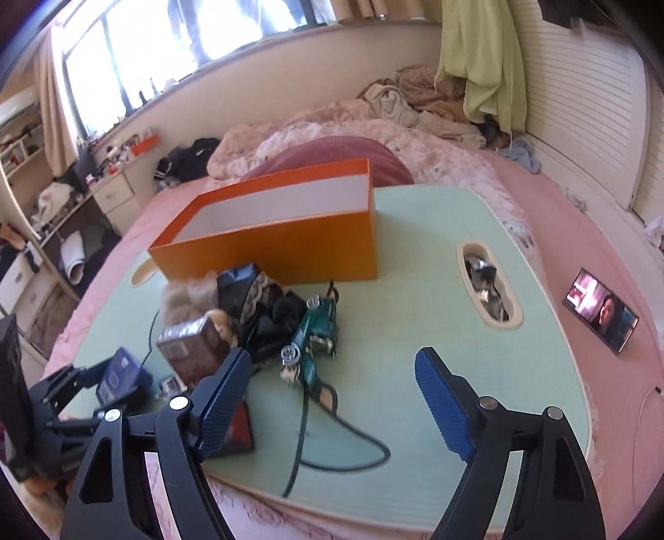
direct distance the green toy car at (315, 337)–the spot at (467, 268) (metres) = 0.17
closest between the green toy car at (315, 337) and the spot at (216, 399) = spot at (216, 399)
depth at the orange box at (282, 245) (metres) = 0.22
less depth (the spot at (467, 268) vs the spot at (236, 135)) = spot at (467, 268)
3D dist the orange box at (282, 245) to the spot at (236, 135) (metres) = 1.25
